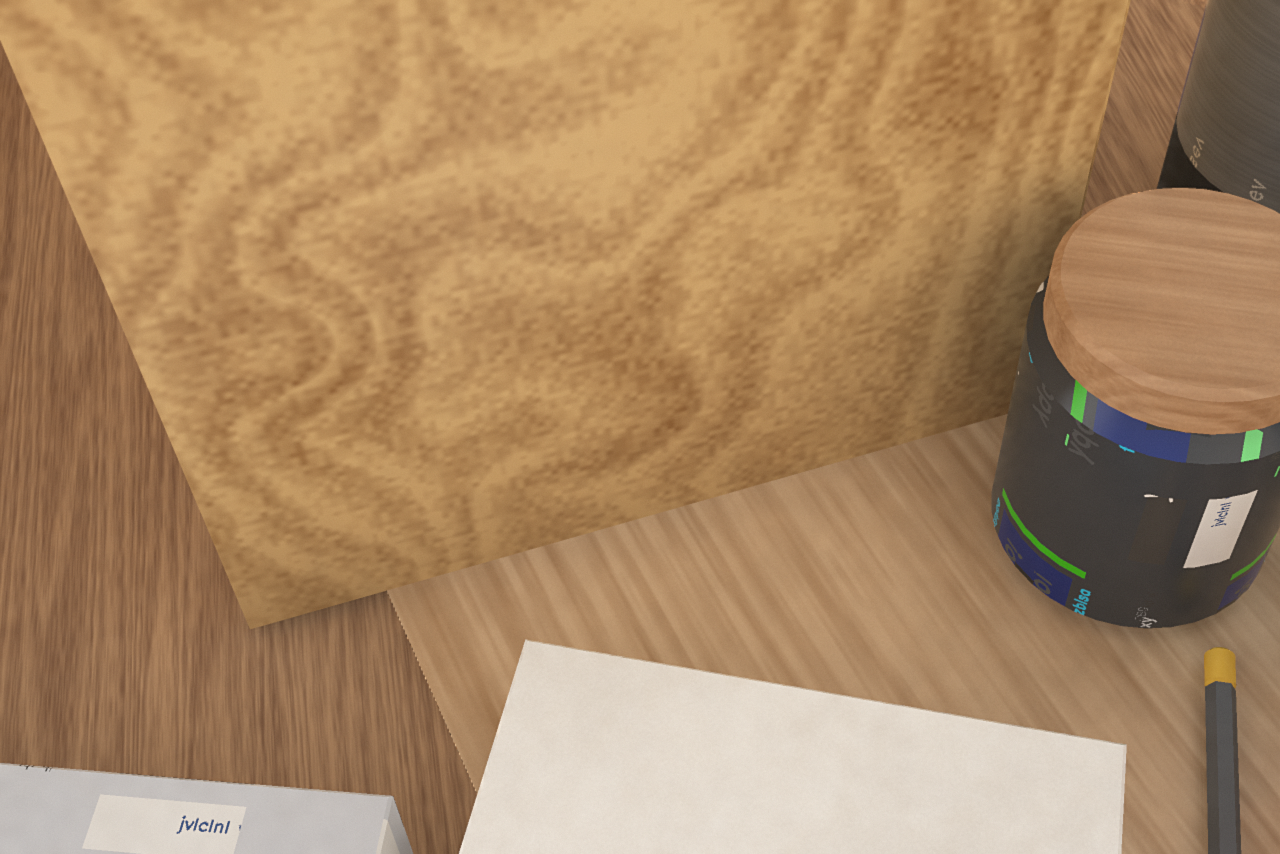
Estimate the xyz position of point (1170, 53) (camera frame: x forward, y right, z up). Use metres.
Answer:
(0.570, 0.182, 0.128)

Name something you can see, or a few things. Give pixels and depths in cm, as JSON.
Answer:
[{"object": "jar", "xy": [1148, 411], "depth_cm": 36.2}]

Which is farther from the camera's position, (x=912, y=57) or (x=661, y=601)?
(x=661, y=601)

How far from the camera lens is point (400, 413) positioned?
39.1cm

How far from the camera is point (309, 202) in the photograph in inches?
13.20

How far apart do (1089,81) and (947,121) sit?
0.035m

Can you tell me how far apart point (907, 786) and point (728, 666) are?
72mm

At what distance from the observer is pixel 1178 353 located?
360mm

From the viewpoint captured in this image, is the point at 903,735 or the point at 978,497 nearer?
the point at 903,735

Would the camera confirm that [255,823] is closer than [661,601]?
Yes

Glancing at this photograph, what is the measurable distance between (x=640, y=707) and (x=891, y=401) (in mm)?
120

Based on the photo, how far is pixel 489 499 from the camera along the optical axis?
1.400 feet

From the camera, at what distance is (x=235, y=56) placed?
11.97 inches

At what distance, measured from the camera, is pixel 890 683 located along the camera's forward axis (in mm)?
419

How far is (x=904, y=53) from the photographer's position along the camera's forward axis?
355 millimetres

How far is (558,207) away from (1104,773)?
172mm

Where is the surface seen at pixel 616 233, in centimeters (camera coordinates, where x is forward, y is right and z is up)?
(36.9, -0.5, 4.3)

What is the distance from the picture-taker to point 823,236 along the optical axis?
39.1 cm
